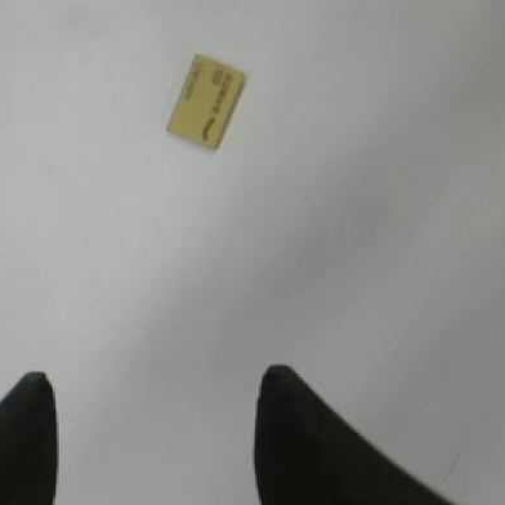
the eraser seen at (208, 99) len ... 3.2 cm
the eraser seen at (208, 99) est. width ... 2.2 cm
